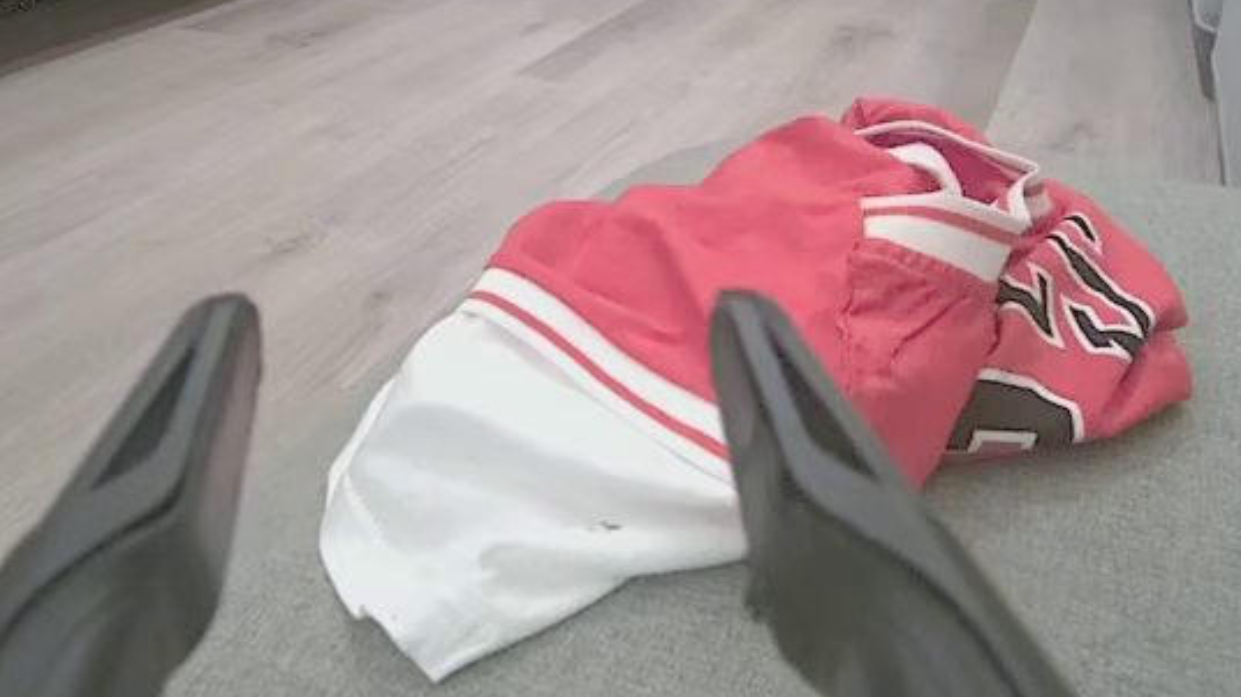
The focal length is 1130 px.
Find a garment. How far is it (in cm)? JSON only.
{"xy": [529, 482], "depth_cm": 28.7}
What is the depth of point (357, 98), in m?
1.805
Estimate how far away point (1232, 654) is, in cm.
23.6
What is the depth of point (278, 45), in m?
2.116
